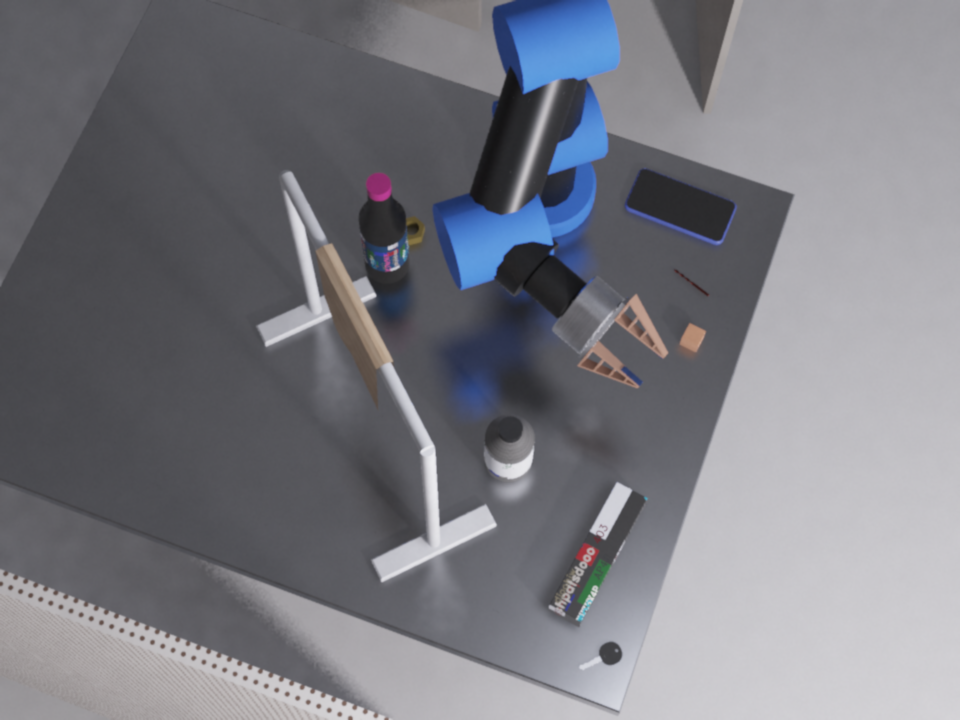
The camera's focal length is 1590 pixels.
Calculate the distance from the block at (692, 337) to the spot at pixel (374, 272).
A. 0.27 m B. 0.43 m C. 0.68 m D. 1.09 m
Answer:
B.
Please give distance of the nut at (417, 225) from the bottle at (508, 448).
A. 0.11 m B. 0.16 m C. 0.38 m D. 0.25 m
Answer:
C.
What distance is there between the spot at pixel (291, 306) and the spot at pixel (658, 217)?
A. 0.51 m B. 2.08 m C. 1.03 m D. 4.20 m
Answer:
A.
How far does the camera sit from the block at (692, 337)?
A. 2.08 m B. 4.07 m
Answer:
A.
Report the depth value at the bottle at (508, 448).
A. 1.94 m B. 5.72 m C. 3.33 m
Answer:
A.
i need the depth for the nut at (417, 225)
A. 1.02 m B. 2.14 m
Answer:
B.
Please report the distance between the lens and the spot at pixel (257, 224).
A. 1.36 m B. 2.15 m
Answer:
B.
